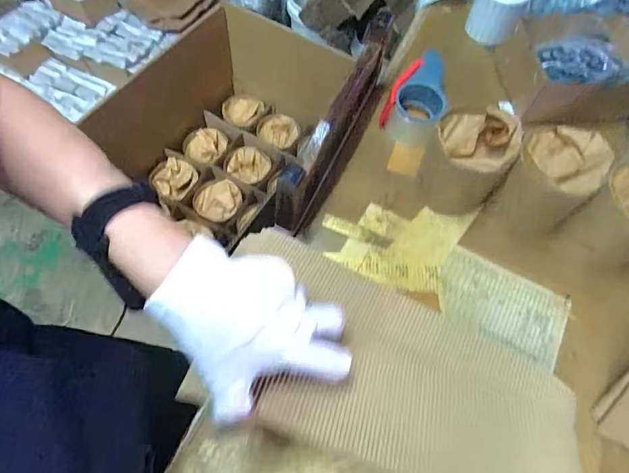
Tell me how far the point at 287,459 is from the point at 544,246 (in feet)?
1.41

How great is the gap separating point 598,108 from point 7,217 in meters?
1.76

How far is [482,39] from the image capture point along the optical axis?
77.1 centimetres

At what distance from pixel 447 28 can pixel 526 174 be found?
456mm

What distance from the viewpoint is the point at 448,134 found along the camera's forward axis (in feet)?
1.78

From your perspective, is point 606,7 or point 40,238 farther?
point 40,238

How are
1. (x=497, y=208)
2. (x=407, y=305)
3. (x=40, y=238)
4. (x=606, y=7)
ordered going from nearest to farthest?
(x=407, y=305), (x=497, y=208), (x=606, y=7), (x=40, y=238)

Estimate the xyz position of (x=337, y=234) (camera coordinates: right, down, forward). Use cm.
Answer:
(3.2, -0.2, 56.4)

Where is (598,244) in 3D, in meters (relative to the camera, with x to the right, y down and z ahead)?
(0.366, 0.011, 0.517)

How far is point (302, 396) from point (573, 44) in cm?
69.2

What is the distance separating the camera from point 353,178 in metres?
0.63

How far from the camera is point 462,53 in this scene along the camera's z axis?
81.4 centimetres

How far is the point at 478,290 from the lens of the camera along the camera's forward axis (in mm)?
532

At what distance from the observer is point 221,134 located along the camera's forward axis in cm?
96.9

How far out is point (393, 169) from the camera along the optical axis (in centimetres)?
61.9

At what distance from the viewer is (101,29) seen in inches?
60.22

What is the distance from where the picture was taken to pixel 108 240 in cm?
28.4

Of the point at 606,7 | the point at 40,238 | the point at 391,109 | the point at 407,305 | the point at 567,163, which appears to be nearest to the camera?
the point at 407,305

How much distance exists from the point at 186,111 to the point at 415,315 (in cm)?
92.1

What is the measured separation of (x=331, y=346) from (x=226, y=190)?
2.145 ft

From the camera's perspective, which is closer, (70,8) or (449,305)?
(449,305)

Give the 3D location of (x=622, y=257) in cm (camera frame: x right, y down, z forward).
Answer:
(39.4, 2.7, 51.2)

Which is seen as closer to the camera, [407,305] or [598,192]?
[407,305]
